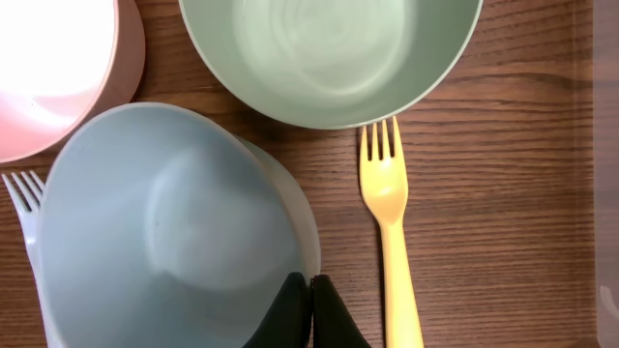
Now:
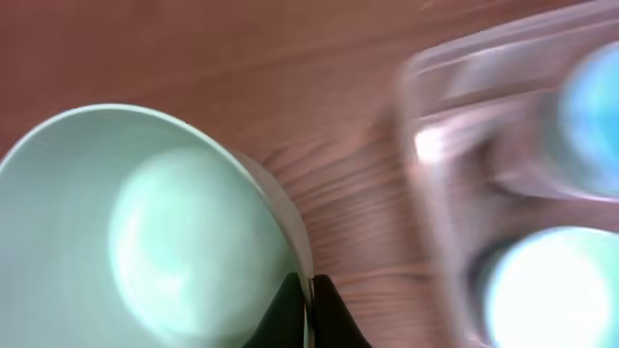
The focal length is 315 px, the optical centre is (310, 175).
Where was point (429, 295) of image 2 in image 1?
[566, 107]
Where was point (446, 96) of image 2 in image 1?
out of view
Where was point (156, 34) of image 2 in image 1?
out of view
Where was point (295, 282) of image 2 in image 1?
on the gripper
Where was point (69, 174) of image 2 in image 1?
out of view
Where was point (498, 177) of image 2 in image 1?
out of view
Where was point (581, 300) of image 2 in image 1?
out of view
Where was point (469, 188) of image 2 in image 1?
out of view
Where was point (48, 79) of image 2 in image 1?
out of view
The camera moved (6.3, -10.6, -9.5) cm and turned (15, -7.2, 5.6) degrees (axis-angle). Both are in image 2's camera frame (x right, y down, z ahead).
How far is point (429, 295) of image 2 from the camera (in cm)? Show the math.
Match in image 1: (566, 107)
Lens distortion: small
Without the rotation = (566, 107) rotated by (-15, 7.2, -5.6) degrees = (624, 159)
Disparity in x = 624 − 429 = 195 px
Pixels from centre = 624 − 310 = 314 px
Depth = (focal length × move right − pixels from centre × move ahead) ÷ disparity = (315 × 6.3 − 314 × (-9.5)) ÷ 195 = (1984.5 − (-2983)) ÷ 195 = 4967.5 ÷ 195 = 25.5 cm
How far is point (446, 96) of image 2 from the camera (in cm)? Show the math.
Match in image 1: out of view, so can't triangulate
Depth ≈ 27.3 cm
